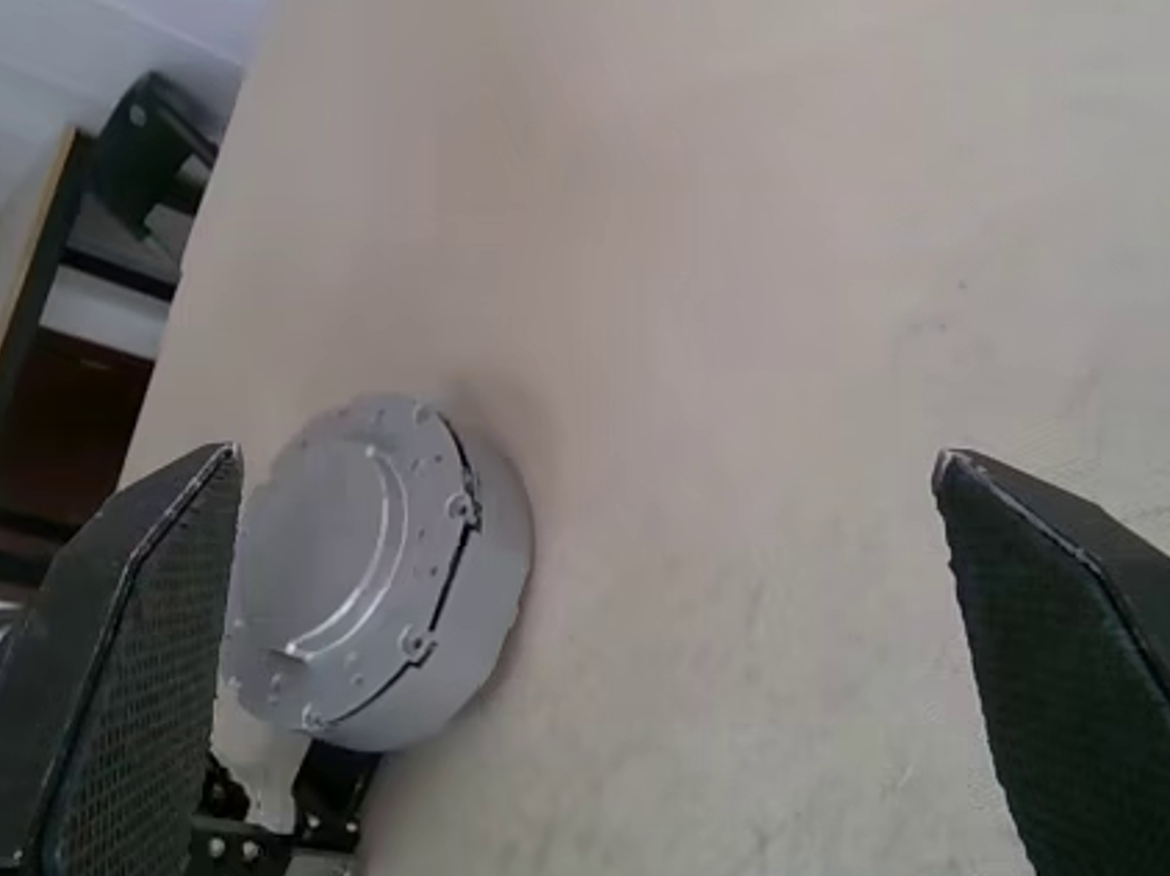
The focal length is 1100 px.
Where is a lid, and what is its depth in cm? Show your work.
Pixel: (359, 536)
Edge pixels: (333, 743), (424, 400)
Size in pixels = √((424 − 333)² + (743 − 400)²) = 355 px
True size ≈ 9.7 cm
Distance = focal length × true size / size in pixels = 1100 × 9.7 / 355 = 30.1 cm
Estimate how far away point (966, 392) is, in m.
0.205
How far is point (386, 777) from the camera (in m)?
0.323
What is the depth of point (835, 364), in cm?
23.4
